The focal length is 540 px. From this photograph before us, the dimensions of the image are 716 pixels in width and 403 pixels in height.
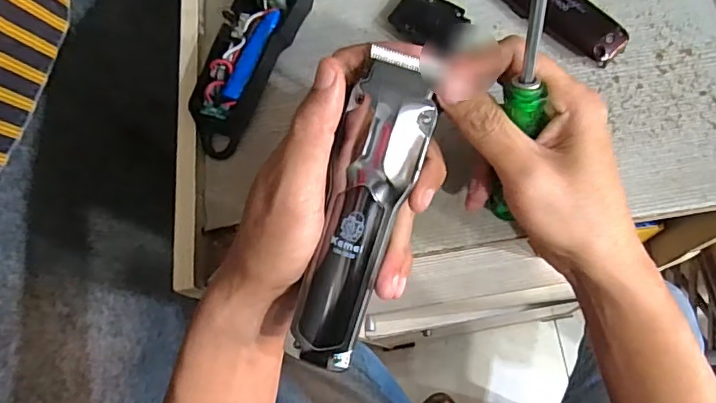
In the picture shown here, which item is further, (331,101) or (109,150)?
(109,150)

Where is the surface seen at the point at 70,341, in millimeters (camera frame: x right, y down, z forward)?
(-290, 142, 624)

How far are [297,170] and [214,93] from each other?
0.435ft

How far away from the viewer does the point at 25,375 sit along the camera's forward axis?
56.3cm

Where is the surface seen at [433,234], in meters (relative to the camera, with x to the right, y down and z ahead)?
(0.049, 0.020, 0.338)

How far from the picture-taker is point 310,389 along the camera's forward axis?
25.66 inches

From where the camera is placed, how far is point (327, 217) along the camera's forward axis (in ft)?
0.92

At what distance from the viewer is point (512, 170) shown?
0.26 metres

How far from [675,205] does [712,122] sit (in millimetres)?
64

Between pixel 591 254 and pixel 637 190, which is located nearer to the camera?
pixel 591 254

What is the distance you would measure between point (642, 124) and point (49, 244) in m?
0.60

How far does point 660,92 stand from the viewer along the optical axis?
331 millimetres

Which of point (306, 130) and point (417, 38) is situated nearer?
point (306, 130)

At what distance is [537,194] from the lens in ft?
0.84

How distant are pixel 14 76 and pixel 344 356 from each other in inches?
9.90

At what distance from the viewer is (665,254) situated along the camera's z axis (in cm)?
51.7

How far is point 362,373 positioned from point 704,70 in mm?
528

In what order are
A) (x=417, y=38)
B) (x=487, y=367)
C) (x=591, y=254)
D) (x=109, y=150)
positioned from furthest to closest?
(x=487, y=367) > (x=109, y=150) > (x=417, y=38) > (x=591, y=254)

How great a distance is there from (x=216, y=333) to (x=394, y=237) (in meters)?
0.11

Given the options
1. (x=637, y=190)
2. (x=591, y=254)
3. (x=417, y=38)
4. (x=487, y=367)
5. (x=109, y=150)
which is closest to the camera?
(x=591, y=254)

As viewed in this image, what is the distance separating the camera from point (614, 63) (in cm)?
34.2

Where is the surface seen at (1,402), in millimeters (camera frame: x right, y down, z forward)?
(-301, 171, 537)

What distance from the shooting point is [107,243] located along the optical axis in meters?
0.71
